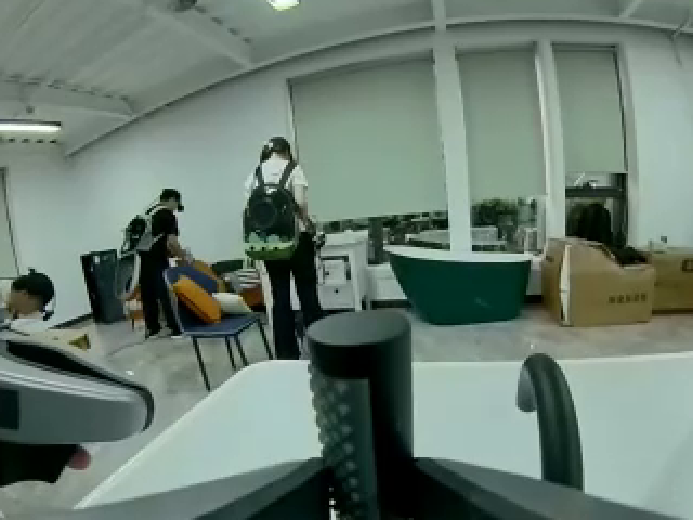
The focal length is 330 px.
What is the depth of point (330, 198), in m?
3.217
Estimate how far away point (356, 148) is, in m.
3.037
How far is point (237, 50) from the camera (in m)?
2.391
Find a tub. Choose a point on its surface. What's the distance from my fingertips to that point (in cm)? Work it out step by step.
Where the fingertips would meet: pixel (360, 445), depth ~ 10.7 cm
Tub: pixel (451, 289), depth ~ 249.7 cm
Ahead = object depth - fingertip depth = 249.7 - 10.7 = 239.0 cm
Right of the fingertips ~ 55.4 cm
Down from the fingertips ~ -7.2 cm
Total distance = sqrt(ahead**2 + right**2 + down**2) = sqrt(239.0**2 + 55.4**2 + (-7.2)**2) = 245.4 cm
